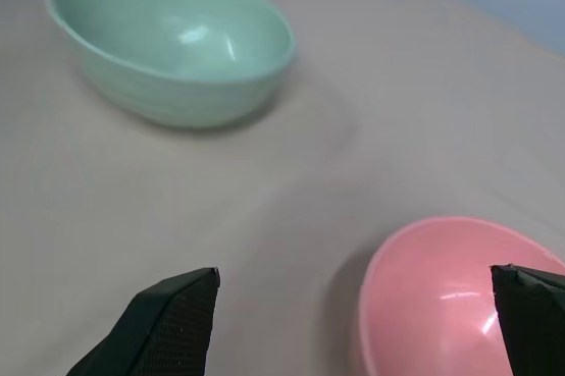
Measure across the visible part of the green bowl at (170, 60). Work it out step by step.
Physical span ≈ 12.6 cm
Edge pixels: (79, 60), (291, 60)
Apparent span = 291 - 79 = 212 px
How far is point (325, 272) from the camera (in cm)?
22.8
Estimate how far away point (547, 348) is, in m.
0.075
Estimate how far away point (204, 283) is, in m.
0.092
